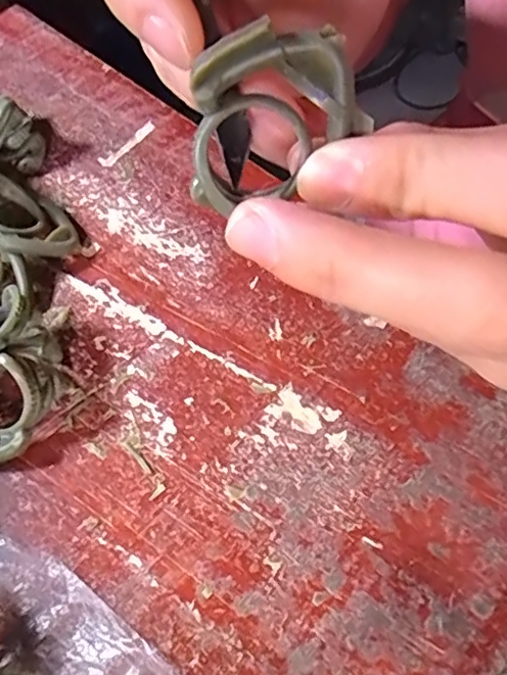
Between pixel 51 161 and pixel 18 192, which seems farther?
pixel 51 161

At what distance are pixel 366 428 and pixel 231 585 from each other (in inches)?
2.33

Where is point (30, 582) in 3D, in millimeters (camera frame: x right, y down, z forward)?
(-60, 65, 155)

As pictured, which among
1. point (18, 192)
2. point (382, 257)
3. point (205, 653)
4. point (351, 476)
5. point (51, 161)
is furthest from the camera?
point (51, 161)

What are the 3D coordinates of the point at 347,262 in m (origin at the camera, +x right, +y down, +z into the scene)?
(0.015, -0.012, 0.094)

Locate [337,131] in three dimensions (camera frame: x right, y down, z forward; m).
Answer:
(0.016, -0.039, 0.110)

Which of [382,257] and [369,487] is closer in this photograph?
[382,257]

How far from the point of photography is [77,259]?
20.5 centimetres

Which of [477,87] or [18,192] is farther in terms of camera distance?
[477,87]

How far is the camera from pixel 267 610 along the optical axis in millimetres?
153

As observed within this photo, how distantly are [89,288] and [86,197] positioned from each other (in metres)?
0.042

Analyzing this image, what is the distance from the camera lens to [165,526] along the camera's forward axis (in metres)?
0.163

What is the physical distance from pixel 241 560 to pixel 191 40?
12.8cm

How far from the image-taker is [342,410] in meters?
0.179

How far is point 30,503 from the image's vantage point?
0.544ft

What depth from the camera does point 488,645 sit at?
0.149 meters

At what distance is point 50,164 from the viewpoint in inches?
8.91

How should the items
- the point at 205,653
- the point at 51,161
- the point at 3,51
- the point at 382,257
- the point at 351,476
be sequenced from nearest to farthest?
the point at 382,257
the point at 205,653
the point at 351,476
the point at 51,161
the point at 3,51

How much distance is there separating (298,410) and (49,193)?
12.8 centimetres

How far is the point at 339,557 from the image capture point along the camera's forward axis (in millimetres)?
159

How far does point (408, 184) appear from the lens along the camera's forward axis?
4.00 inches

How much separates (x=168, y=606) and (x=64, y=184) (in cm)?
15.6

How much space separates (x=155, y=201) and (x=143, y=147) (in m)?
0.029
